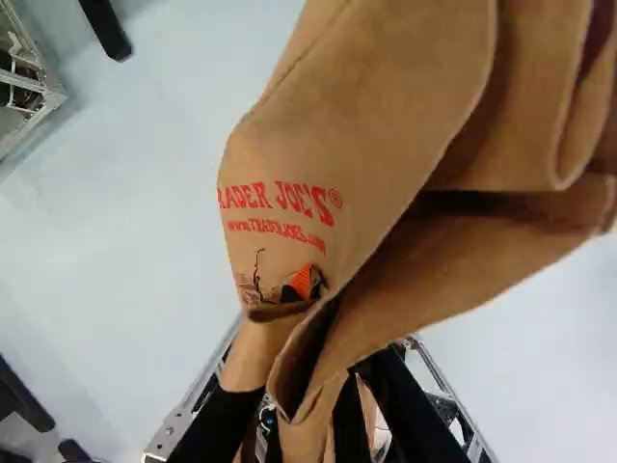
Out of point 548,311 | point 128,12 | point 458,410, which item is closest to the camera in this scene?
point 458,410

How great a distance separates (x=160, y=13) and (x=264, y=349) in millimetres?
970

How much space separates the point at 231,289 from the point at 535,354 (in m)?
1.169

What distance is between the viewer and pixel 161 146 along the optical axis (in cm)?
71.4

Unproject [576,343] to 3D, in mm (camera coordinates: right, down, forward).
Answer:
(995, 396, 850)

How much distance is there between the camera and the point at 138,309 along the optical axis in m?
0.839

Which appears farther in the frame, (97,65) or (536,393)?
(536,393)

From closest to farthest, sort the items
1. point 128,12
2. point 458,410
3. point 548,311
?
point 458,410 → point 128,12 → point 548,311

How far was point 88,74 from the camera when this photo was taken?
668 millimetres

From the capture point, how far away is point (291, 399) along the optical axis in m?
0.096

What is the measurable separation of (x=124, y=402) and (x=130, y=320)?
1.318 ft

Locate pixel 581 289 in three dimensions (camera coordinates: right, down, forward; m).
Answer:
(0.945, 0.176, 0.797)

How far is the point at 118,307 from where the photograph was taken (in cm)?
83.8

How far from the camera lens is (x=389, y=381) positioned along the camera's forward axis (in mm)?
104

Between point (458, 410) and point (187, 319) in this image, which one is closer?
point (458, 410)

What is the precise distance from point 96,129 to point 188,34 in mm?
409

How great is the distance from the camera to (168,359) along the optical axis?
0.885m

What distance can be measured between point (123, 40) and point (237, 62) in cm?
32.4

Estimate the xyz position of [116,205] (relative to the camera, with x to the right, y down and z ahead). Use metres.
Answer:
(-0.672, -0.116, 0.756)

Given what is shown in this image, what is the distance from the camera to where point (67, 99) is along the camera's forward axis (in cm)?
68.3

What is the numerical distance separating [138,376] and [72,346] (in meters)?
0.280

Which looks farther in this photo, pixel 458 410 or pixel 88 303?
pixel 88 303

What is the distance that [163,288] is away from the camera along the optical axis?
821 millimetres
